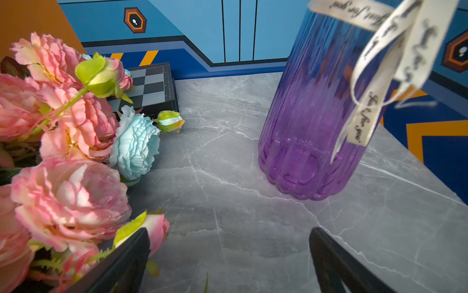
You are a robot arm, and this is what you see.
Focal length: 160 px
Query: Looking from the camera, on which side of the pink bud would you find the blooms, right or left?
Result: Left
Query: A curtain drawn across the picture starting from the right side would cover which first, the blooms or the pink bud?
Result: The pink bud
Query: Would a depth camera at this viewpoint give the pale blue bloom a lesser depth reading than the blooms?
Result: No
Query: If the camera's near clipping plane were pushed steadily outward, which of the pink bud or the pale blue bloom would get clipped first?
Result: The pink bud
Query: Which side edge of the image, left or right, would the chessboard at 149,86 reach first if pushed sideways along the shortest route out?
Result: Left
